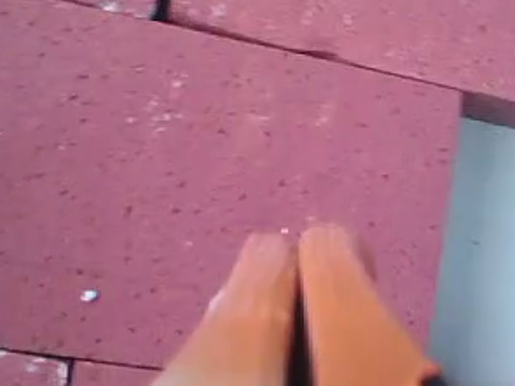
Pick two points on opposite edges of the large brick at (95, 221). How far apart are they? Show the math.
Physical size ~ 11.9 cm
Edges: (75, 356), (127, 16)
Size in pixels = sqrt((127 - 75)**2 + (356 - 16)**2) = 344 px
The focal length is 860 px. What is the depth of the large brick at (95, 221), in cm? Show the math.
Distance from the camera = focal length * physical size / size in pixels = 860 * 11.9 / 344 = 29.8 cm
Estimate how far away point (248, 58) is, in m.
0.33
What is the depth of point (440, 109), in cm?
34.1
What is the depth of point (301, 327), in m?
0.10
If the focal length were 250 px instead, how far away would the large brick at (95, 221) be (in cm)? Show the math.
Distance from the camera = focal length * physical size / size in pixels = 250 * 11.9 / 344 = 8.6 cm
